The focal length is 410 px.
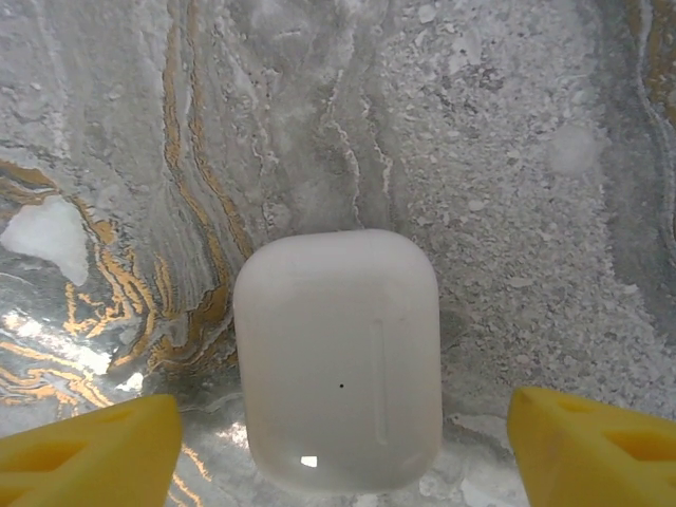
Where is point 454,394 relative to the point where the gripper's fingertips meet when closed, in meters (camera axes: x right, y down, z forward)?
(0.029, 0.001, 0.013)

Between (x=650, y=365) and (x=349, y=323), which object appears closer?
(x=349, y=323)

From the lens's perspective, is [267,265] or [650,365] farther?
[650,365]

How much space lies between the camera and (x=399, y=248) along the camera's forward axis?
0.284ft

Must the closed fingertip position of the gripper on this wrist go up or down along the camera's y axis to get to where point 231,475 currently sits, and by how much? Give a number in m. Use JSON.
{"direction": "down", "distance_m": 0.023}

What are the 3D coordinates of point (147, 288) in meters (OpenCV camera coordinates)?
(-0.046, 0.009, 0.099)

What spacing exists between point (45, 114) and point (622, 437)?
133 millimetres

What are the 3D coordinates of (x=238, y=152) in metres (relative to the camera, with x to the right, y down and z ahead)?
(-0.024, -0.023, 0.095)

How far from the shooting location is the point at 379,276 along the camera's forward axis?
0.273 ft

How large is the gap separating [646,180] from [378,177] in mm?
67

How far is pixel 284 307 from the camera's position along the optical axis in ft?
0.270

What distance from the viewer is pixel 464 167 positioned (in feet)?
0.322

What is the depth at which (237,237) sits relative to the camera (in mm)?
98

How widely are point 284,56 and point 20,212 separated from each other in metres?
0.071

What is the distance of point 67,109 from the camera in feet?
0.302

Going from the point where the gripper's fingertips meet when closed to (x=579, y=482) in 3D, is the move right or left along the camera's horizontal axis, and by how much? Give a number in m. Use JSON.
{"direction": "right", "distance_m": 0.039}

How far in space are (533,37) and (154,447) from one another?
0.400ft

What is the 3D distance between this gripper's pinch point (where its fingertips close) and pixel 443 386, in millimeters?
28

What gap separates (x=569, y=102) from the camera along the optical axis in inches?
3.82

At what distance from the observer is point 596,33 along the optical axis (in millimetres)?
95

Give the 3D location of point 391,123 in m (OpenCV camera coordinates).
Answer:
(0.012, -0.030, 0.096)

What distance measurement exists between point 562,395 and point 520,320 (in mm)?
23

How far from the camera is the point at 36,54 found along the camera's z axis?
0.090 m

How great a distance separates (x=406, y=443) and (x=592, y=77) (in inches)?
3.70
